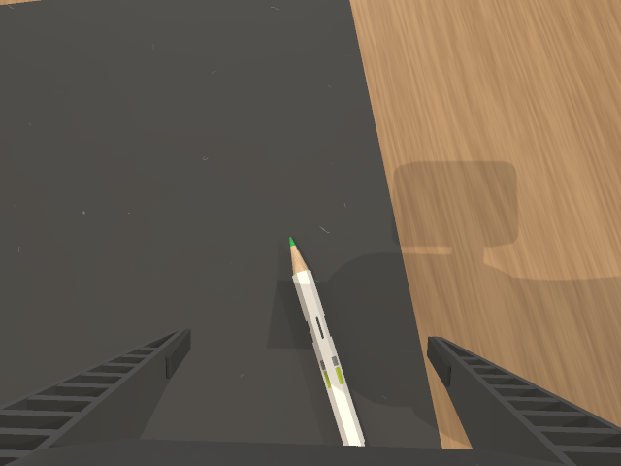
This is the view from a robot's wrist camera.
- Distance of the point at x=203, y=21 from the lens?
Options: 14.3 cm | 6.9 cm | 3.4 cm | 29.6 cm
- 29.6 cm
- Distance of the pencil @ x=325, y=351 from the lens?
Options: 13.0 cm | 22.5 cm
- 22.5 cm
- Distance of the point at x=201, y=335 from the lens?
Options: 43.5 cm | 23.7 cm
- 23.7 cm
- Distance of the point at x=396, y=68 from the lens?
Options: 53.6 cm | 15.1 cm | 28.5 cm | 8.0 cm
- 28.5 cm
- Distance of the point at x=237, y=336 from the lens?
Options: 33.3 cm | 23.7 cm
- 23.7 cm
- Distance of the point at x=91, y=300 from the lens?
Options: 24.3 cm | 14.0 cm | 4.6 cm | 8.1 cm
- 24.3 cm
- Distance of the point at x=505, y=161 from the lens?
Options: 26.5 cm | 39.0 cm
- 26.5 cm
